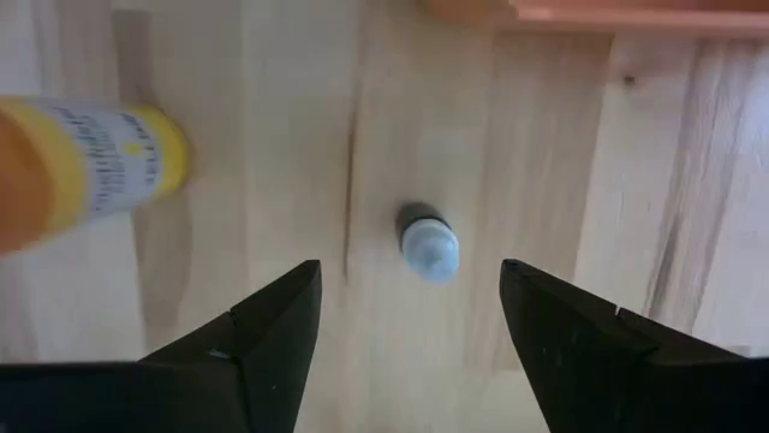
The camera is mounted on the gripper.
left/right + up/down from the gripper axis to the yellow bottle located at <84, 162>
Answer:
3.2 inches left; 1.4 inches up
